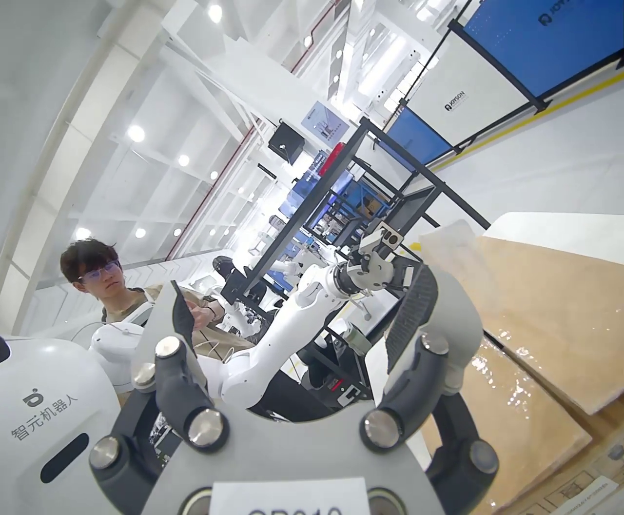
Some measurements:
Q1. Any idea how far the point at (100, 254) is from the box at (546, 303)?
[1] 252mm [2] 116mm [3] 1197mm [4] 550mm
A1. 3

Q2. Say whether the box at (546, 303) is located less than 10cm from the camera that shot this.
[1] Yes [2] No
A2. 2

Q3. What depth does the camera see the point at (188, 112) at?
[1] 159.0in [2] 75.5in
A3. 1

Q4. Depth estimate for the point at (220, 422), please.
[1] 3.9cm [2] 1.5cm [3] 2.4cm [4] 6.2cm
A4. 4

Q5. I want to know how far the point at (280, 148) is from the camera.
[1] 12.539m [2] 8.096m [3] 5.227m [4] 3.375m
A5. 4

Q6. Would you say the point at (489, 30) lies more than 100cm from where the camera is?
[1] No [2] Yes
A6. 2

